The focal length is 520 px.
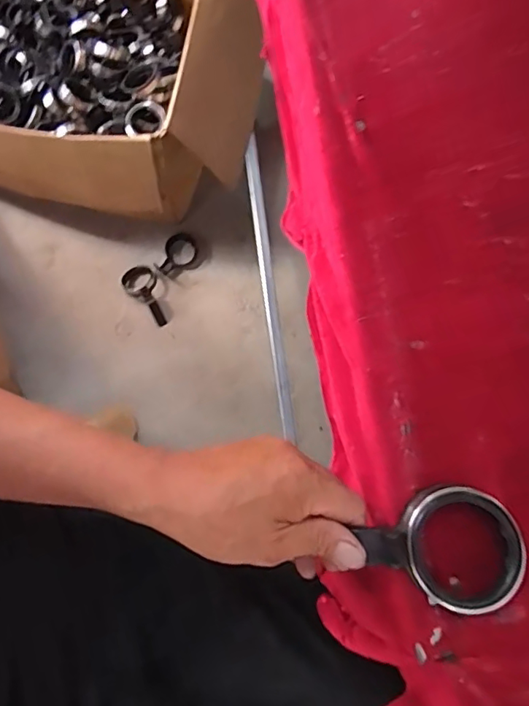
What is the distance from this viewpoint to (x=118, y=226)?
1.06m

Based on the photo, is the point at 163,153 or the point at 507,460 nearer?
the point at 507,460

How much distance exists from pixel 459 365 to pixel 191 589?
0.28 m

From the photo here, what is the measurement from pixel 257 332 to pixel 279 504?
2.394ft

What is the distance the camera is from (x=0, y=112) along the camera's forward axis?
2.878ft

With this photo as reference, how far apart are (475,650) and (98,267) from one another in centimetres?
91.5

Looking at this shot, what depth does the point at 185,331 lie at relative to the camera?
1058mm

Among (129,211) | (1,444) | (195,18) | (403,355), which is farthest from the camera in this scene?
(129,211)

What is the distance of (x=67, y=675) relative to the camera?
379 millimetres

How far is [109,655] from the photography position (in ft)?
1.36

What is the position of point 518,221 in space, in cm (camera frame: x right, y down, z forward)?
(18.6, -9.9, 39.7)

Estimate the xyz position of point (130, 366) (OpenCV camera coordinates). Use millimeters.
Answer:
(-274, 24, 1047)

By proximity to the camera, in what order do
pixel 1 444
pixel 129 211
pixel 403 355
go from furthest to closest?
pixel 129 211 > pixel 403 355 > pixel 1 444

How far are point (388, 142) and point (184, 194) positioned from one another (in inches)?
24.57

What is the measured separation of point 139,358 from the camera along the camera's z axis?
1.05m

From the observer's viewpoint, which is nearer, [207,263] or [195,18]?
[195,18]

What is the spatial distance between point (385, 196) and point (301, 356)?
0.71m

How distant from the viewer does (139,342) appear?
1.05 m

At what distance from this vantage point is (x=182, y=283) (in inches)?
42.52

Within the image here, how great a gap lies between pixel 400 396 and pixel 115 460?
19.9cm

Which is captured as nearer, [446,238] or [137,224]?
[446,238]

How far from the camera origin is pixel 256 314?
42.05 inches

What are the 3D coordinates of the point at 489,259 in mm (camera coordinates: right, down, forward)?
(163, -70, 394)
